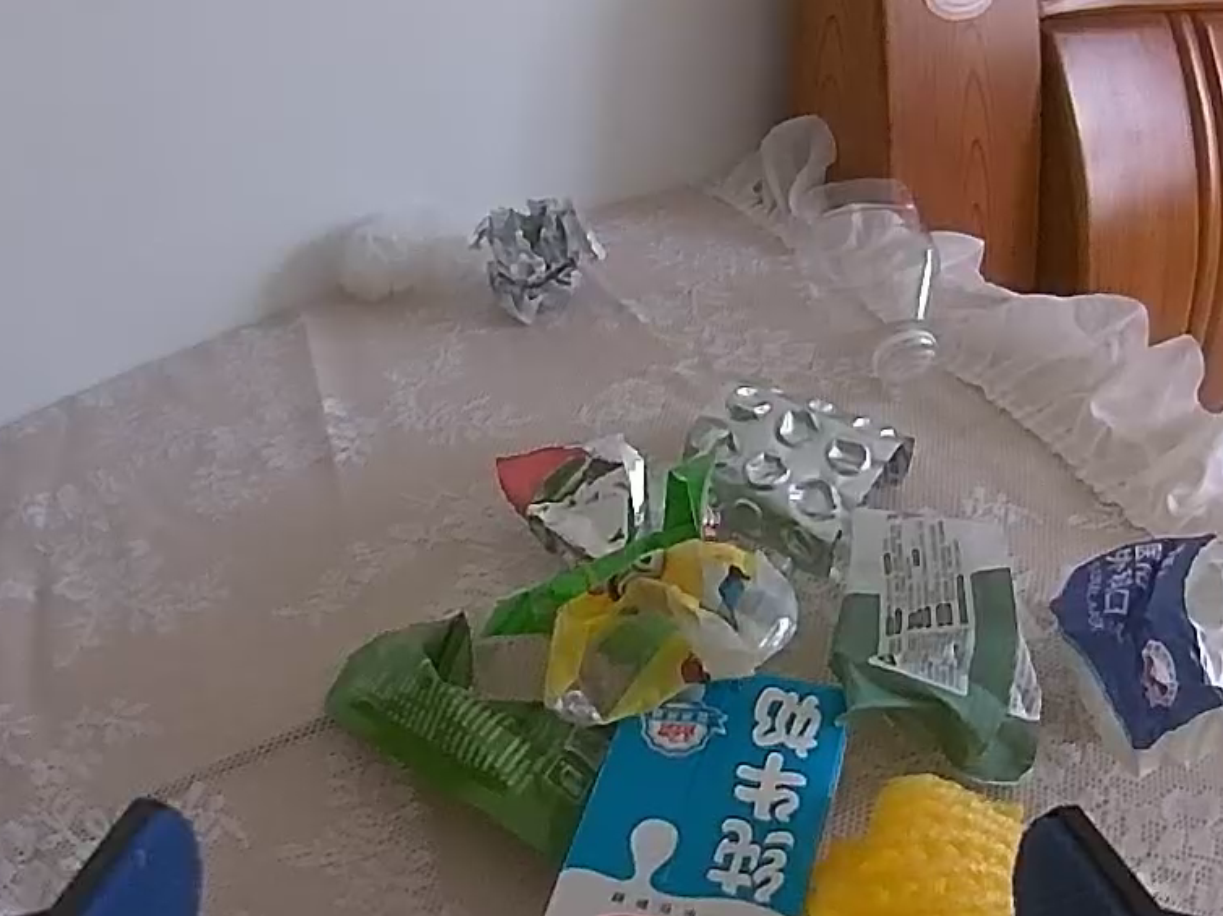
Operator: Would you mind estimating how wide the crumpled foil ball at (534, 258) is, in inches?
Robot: 2.2 in
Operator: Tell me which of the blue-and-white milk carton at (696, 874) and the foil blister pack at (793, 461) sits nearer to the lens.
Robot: the blue-and-white milk carton
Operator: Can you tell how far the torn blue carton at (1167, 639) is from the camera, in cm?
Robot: 27.7 cm
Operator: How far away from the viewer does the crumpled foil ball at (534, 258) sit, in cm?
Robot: 48.3 cm
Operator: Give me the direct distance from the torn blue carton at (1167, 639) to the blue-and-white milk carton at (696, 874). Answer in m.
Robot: 0.165 m
